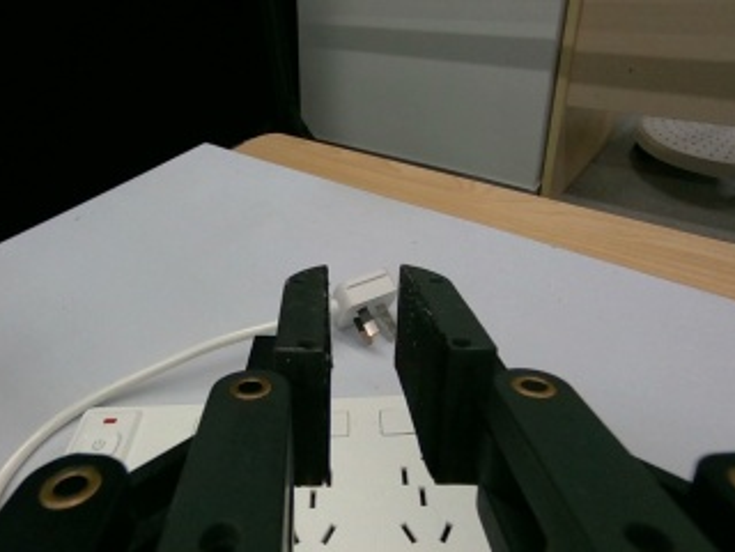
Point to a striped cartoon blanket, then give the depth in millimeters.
I'd need a view that shows the striped cartoon blanket, and this one doesn't.
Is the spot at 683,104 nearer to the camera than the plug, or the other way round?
the plug
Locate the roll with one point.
The camera can't see the roll from here.
